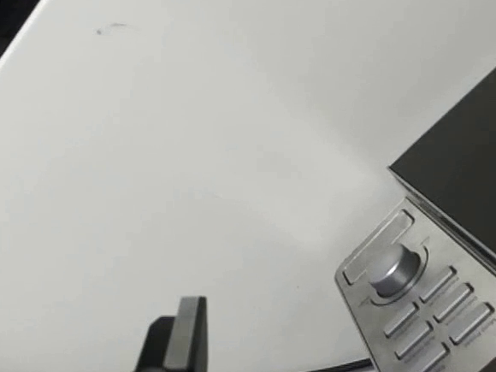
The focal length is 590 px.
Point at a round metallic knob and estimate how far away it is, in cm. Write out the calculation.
Location: (395, 265)
Opposite edges: (372, 285), (415, 254)
Size in the image = √((415 - 372)² + (285 - 254)²) = 53 px
True size ≈ 3.1 cm
Depth = focal length · true size / size in the image = 590 · 3.1 / 53 = 34.5 cm
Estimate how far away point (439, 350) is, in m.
0.272
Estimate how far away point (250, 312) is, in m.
0.450
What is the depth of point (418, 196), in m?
0.350
